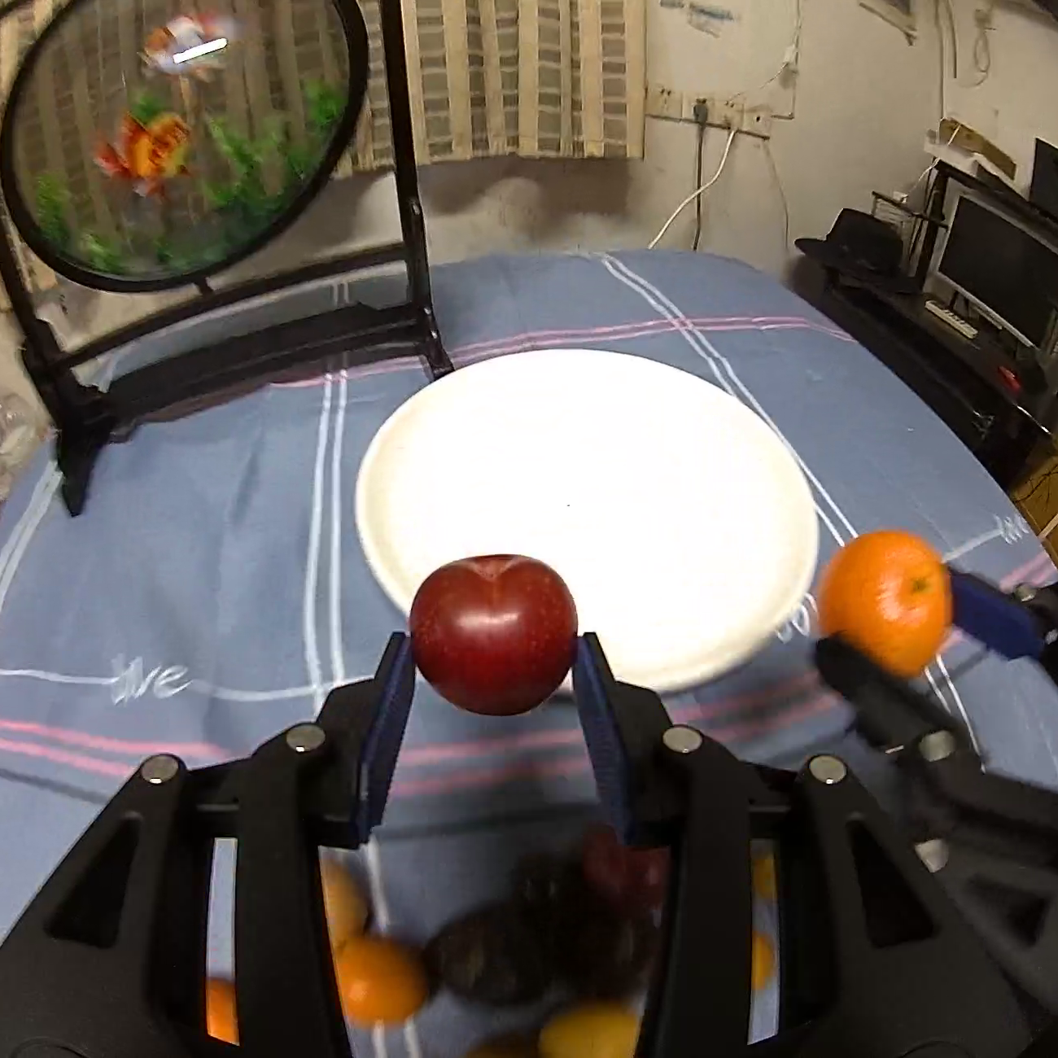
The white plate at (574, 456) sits 31.3 cm from the camera.
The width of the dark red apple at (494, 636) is 3.9 cm.
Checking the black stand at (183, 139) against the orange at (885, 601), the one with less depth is the orange.
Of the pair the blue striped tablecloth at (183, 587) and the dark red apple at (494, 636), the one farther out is the blue striped tablecloth.
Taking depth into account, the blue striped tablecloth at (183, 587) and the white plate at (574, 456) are 25.7 cm apart.
